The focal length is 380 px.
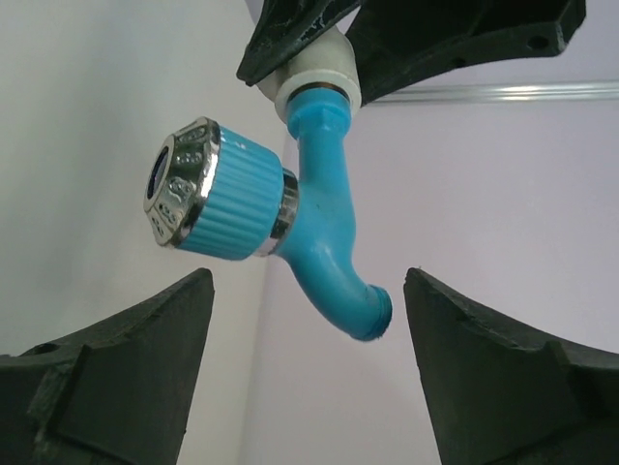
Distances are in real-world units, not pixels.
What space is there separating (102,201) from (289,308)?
1.695ft

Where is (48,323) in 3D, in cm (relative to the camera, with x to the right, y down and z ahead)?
(-21.7, 7.5, 30.8)

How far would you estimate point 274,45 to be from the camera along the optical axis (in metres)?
0.153

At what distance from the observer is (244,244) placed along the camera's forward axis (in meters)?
0.105

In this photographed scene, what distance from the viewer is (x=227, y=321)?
2.129 ft

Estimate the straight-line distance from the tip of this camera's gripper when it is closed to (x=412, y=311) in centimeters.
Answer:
4.2

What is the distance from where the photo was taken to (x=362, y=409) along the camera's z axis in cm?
72.0

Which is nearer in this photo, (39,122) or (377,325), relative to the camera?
(377,325)

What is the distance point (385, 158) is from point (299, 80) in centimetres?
77.8

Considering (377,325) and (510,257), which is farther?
(510,257)

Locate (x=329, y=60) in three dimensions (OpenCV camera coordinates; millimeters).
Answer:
(7, -69, 152)

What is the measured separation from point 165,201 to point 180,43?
46.4 centimetres

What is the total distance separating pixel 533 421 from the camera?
0.066m

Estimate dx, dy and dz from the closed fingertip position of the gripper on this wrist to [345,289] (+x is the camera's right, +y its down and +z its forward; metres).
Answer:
(0.013, 0.001, -0.027)

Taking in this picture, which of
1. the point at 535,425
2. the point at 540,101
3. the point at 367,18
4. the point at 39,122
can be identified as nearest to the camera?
the point at 535,425

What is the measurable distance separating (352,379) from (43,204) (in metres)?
0.616

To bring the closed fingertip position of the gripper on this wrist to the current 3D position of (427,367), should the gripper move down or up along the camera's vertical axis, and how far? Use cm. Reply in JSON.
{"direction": "down", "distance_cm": 2.6}

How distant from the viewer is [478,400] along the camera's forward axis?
85 mm

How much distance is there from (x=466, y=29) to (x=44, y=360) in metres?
0.181

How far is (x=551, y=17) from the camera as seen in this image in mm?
141

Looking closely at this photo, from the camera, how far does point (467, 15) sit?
0.161 meters

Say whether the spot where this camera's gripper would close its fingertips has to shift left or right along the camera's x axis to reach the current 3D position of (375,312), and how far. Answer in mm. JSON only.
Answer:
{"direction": "right", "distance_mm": 23}

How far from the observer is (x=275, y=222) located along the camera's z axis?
10.7cm

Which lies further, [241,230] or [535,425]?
[241,230]

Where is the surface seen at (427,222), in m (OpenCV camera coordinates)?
(0.252, -0.021, 0.824)

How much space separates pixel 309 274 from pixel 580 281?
2.620 ft

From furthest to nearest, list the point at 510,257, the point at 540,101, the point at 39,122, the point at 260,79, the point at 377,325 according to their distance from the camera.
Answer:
the point at 540,101 → the point at 510,257 → the point at 39,122 → the point at 260,79 → the point at 377,325
